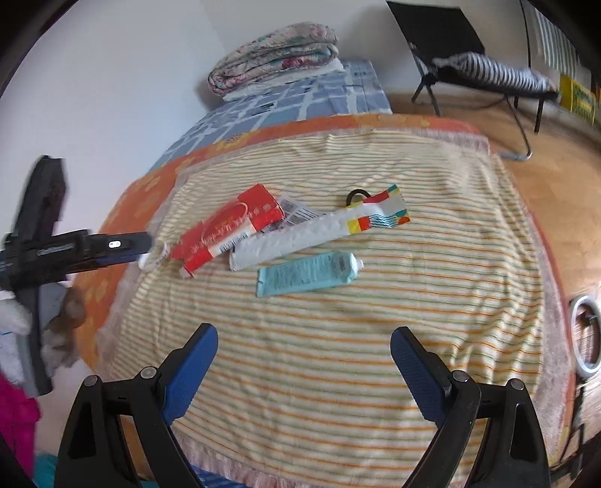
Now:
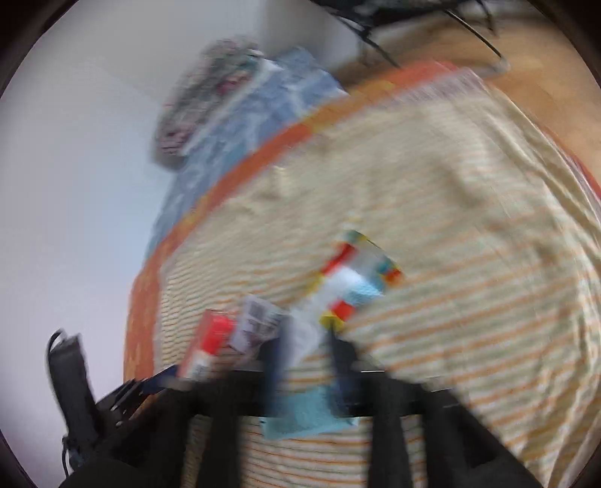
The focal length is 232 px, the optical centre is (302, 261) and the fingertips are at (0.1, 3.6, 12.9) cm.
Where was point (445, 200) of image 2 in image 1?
[433, 187]
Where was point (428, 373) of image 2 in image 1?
[401, 265]
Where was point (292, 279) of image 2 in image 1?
[322, 195]
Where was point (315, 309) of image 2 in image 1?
[347, 216]
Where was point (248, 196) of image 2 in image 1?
[297, 142]
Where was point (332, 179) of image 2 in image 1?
[367, 154]
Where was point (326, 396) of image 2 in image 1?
[332, 258]
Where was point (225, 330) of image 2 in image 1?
[272, 202]
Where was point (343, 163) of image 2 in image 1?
[377, 149]
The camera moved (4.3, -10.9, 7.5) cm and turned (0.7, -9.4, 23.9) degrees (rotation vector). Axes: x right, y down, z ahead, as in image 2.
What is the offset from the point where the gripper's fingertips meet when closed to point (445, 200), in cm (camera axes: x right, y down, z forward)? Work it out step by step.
In image 1: (433, 187)
Lens distortion: too large to triangulate
Depth ≈ 14.4 cm
Right of the camera ≈ 10.7 cm
Down from the camera ≈ -4.5 cm
From the fingertips = (right, down, depth) − fingertips = (10.7, -4.5, 14.4) − (0.1, 3.6, 12.9) = (10.6, -8.1, 1.5) cm
Would closing now pinch that exact spot? no
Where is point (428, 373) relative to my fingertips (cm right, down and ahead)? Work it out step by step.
In image 1: (401, 265)
Lens distortion: too large to triangulate
Depth ≈ 11.4 cm
Right of the camera ≈ 7.7 cm
Down from the camera ≈ 6.9 cm
From the fingertips = (right, down, depth) − fingertips = (7.7, 6.9, 11.4) − (0.1, 3.6, 12.9) = (7.6, 3.3, -1.5) cm
Would closing now pinch that exact spot? no
